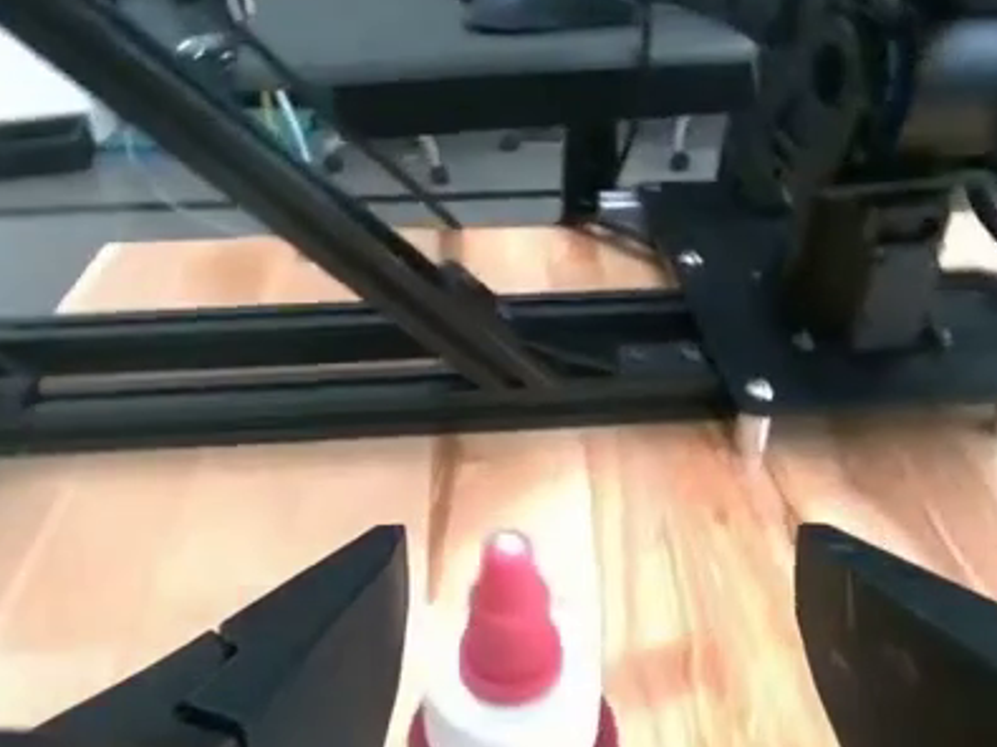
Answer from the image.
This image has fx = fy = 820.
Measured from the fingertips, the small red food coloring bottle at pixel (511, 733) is 3.0 centimeters away.
